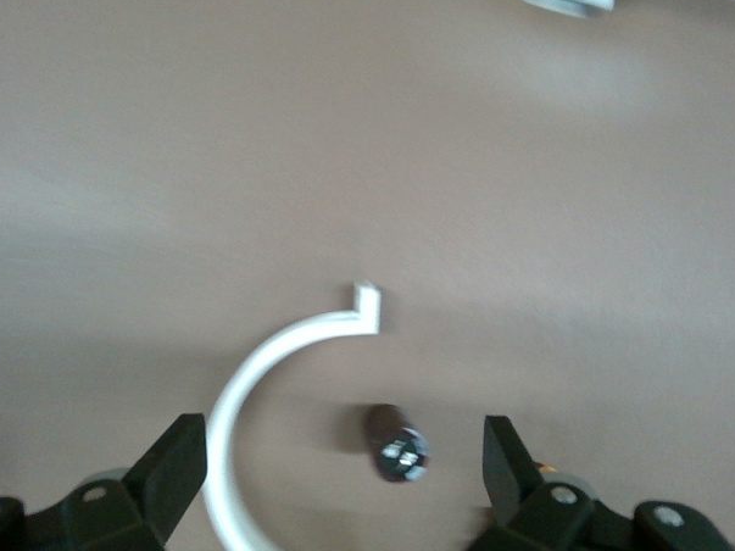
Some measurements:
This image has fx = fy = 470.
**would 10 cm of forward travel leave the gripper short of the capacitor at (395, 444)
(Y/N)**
N.

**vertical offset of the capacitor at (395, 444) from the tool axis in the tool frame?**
3.4 cm down.

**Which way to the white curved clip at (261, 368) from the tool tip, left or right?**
Left.

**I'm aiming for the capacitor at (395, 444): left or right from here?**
Right.

